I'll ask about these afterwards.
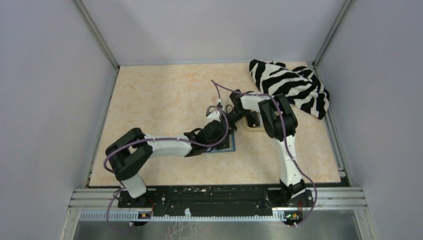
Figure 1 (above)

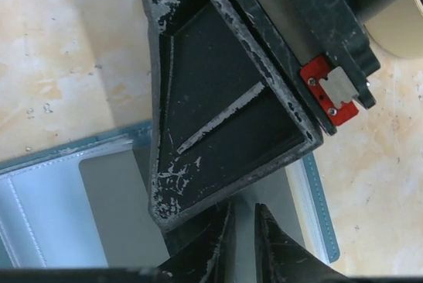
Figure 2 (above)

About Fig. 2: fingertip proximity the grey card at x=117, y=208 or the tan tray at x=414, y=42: the grey card
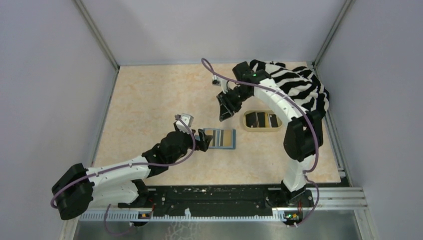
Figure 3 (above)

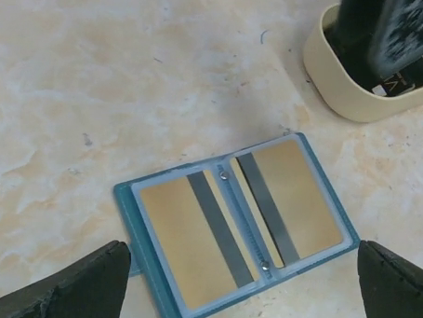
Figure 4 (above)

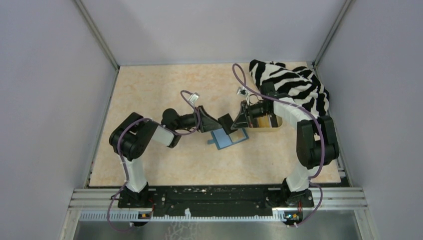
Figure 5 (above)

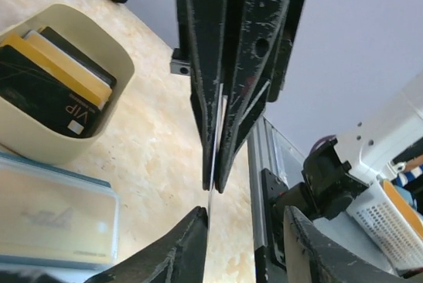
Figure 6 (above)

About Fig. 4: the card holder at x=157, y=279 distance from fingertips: 12 centimetres
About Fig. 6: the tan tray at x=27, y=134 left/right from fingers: 16 centimetres left
